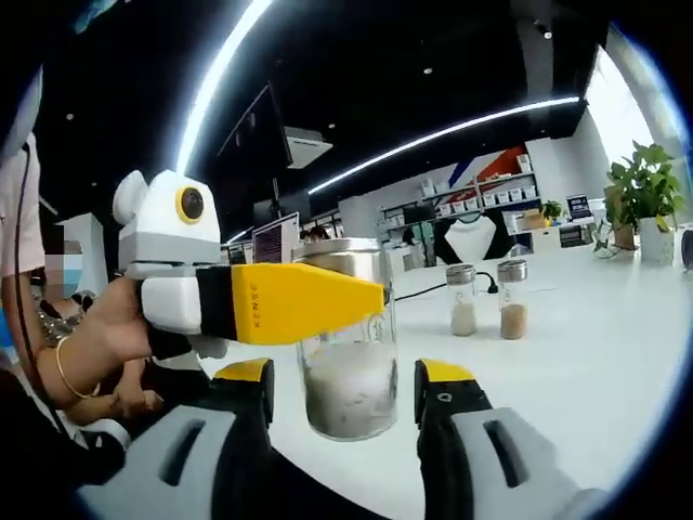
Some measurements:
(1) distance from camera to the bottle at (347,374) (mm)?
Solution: It's 76 mm away.
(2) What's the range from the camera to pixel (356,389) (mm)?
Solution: Close to 75 mm.
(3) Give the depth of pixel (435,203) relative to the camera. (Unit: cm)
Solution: The depth is 500.8 cm.
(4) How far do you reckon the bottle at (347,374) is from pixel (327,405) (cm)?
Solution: Around 1.8 cm, point to point.
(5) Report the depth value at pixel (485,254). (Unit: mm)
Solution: Maybe 1077 mm.
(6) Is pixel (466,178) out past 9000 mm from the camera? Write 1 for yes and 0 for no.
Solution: 0
